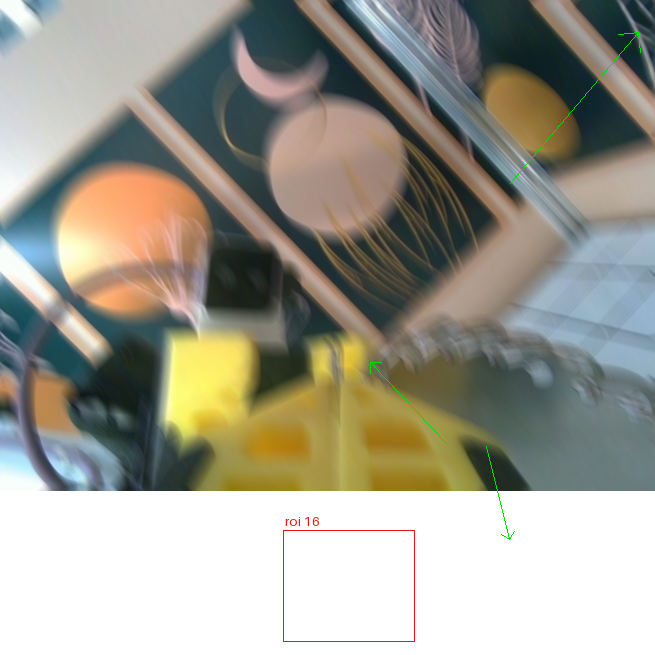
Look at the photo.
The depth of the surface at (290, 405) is 7.6 centimetres.
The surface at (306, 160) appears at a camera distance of 73.2 centimetres.
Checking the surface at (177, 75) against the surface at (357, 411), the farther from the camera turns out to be the surface at (177, 75).
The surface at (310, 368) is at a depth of 20.5 centimetres.
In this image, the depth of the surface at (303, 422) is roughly 7.0 centimetres.
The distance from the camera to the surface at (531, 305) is 66.0 centimetres.
